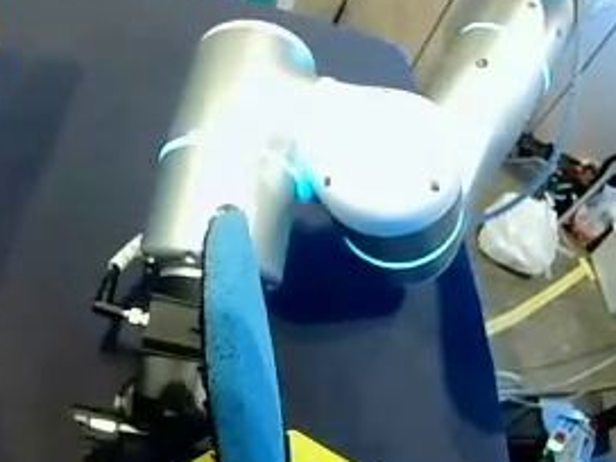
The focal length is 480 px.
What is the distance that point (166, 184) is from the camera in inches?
11.43

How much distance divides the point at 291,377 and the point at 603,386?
1842 mm

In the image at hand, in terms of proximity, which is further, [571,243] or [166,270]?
[571,243]

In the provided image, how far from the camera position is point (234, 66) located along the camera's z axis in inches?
12.19

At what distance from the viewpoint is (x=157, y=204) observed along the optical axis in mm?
289

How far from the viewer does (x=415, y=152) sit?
0.929ft

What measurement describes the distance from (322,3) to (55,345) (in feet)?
6.249

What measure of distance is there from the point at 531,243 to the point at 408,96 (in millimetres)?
1629

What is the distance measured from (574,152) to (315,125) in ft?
8.611

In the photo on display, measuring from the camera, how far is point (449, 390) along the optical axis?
1.464 feet

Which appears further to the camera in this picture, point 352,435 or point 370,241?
point 352,435

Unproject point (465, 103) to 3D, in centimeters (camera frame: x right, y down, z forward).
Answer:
(13.1, -10.6, 37.2)

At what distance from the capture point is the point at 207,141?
0.290 m

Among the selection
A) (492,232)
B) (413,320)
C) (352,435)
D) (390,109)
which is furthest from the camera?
(492,232)

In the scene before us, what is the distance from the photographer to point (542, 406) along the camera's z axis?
1.003 m

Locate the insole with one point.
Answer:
(243, 379)

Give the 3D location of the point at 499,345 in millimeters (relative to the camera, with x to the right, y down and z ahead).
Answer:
(678, 393, 1557)

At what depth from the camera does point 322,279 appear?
47.3cm
